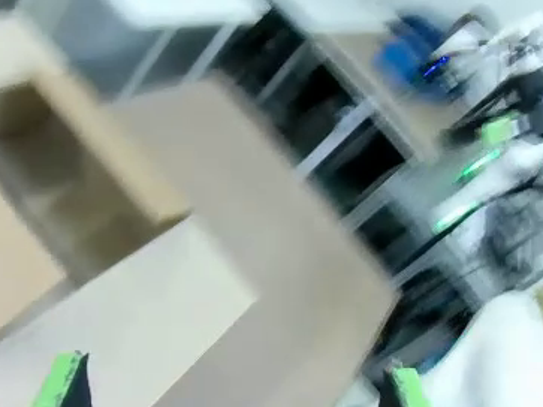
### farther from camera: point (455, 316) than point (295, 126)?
No.

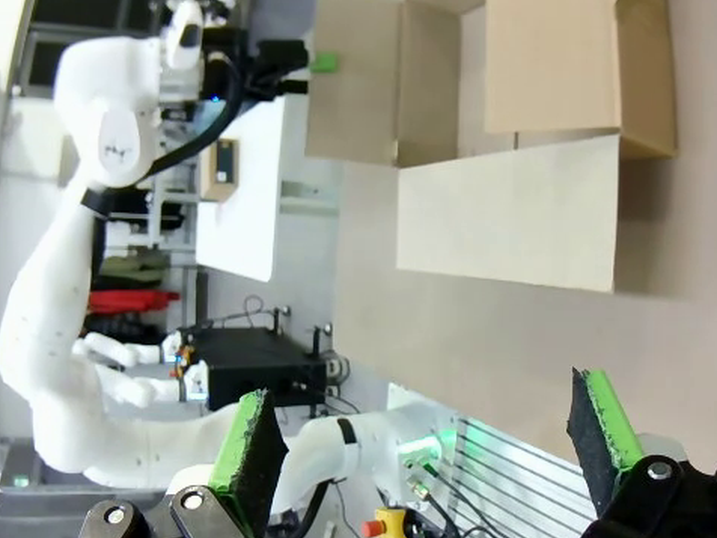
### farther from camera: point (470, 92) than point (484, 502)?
No.

